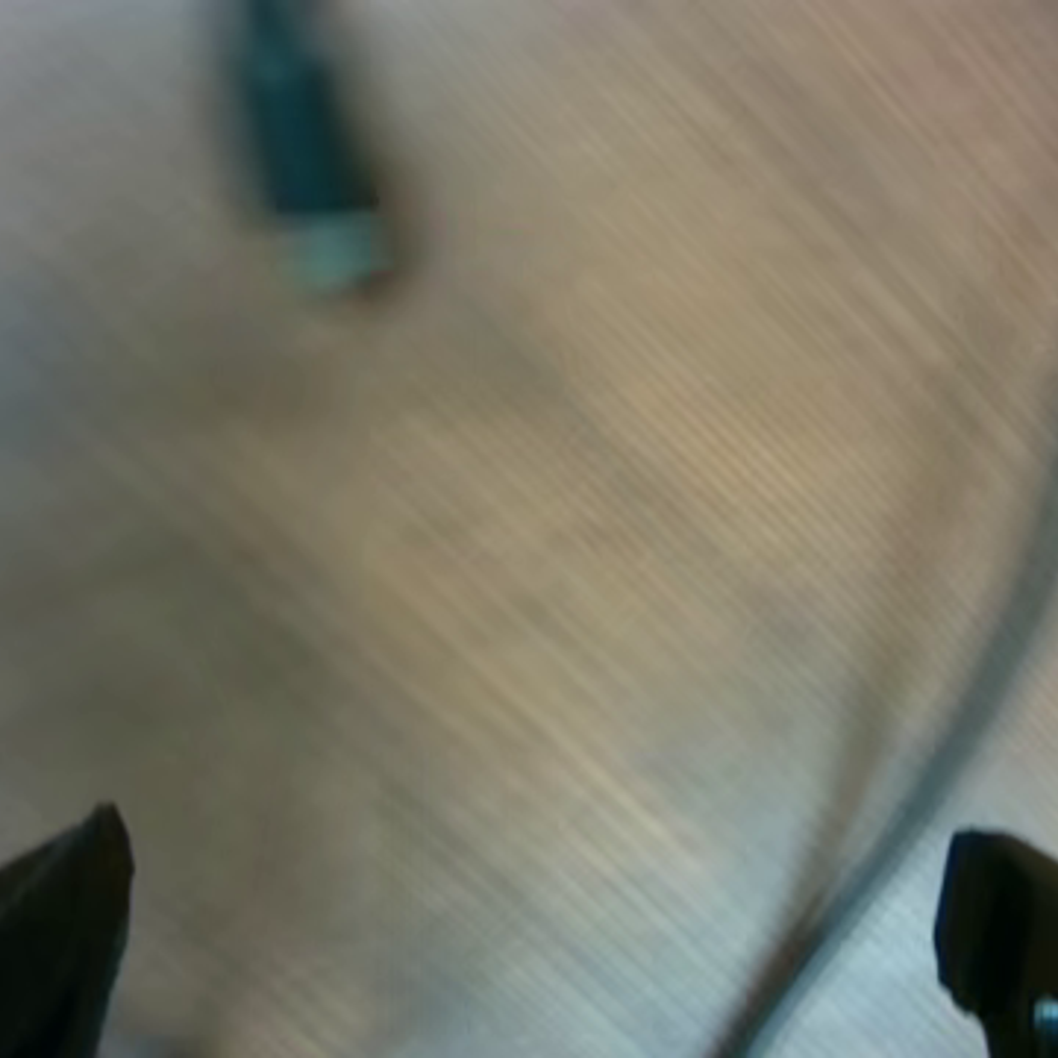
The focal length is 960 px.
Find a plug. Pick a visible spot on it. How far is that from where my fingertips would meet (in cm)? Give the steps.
Where the fingertips would meet: at (546, 877), depth ≈ 9.5 cm
Plug: at (301, 148), depth ≈ 14.8 cm
Forward = object depth − fingertip depth = 14.8 − 9.5 = 5.3 cm
Right of the fingertips ≈ -3.8 cm
Down from the fingertips ≈ -9.4 cm
Straight-line distance = √(forward² + right² + down²) = √(5.3² + (-3.8)² + (-9.4)²) = 11.4 cm
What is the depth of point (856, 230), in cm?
15.8
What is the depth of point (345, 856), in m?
0.167
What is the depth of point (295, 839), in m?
0.165
